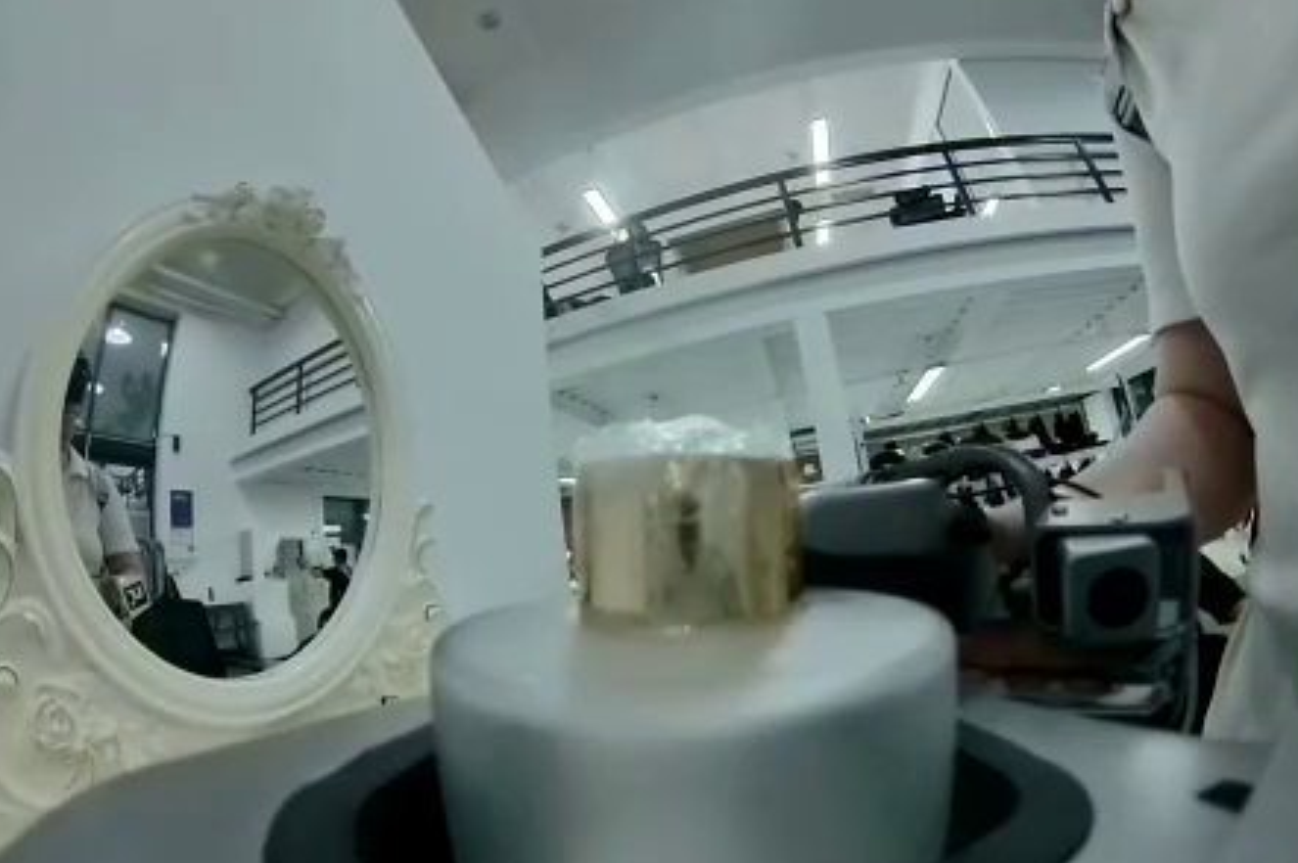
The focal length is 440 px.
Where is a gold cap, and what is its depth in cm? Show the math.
Location: (685, 541)
Edge pixels: (687, 456), (687, 623)
Size in pixels = 623 − 456 = 167 px
Physical size ≈ 3.1 cm
Distance from the camera = focal length × physical size ÷ size in pixels = 440 × 3.1 ÷ 167 = 8.2 cm
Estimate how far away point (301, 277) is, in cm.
50.1
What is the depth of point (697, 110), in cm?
341.4
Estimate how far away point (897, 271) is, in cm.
275.6
